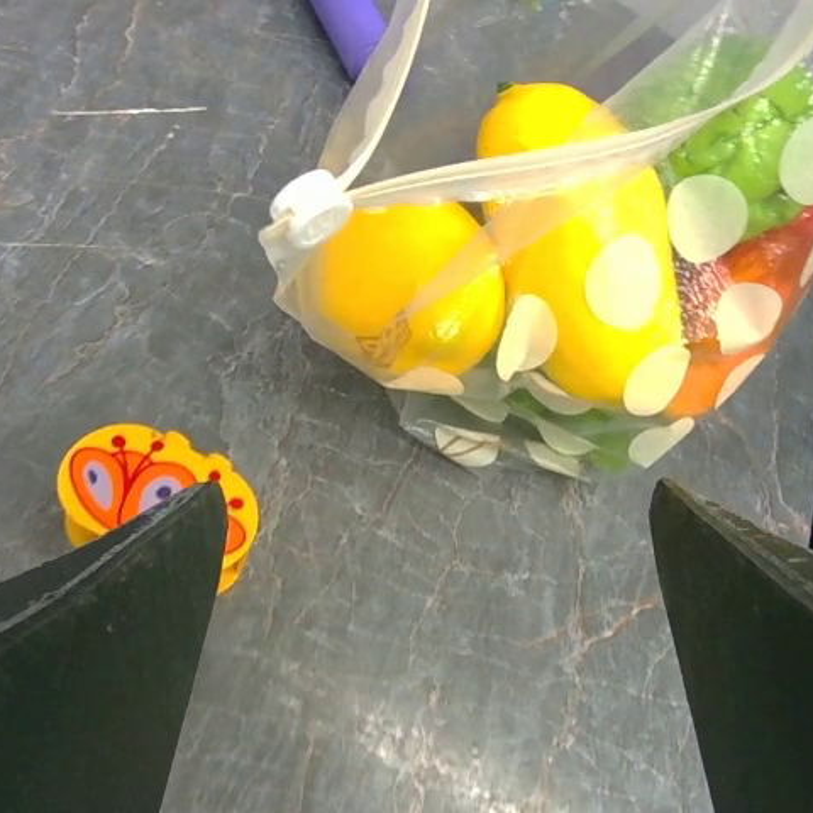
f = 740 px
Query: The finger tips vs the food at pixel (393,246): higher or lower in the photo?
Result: lower
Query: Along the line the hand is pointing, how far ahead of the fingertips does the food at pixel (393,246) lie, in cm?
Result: 8.9 cm
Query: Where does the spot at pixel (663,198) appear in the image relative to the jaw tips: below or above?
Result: above
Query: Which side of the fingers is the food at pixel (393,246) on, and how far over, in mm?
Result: 13 mm to the left
